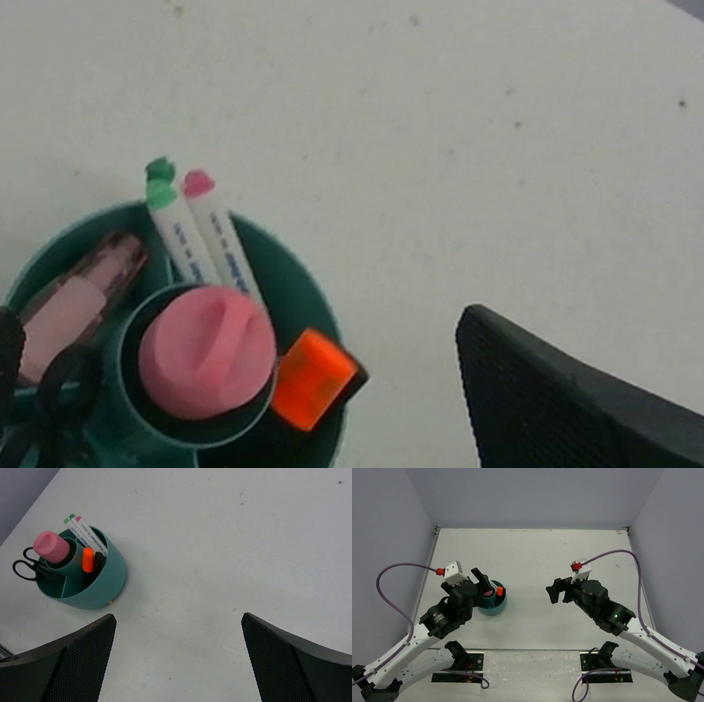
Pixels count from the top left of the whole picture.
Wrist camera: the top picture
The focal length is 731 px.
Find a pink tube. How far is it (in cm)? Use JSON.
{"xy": [204, 349], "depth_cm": 23.0}
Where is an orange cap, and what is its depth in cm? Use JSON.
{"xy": [312, 379], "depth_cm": 28.9}
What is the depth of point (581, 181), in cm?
54.3
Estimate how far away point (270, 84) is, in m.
0.47
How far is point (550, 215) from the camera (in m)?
0.52
